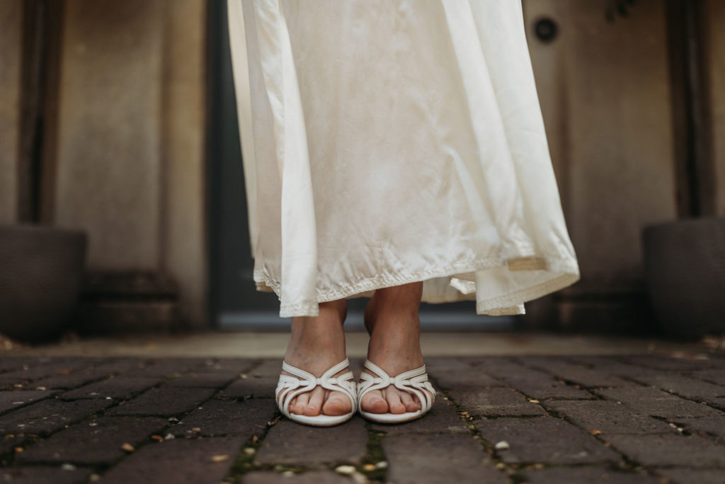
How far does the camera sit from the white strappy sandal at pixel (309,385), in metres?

0.796 metres from the camera.

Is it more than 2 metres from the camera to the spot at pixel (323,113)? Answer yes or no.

No

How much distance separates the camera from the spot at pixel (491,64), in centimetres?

It's 77.3 centimetres away.

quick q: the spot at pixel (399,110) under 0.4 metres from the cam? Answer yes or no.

No

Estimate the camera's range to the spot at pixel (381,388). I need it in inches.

Roughly 31.5 inches from the viewpoint.

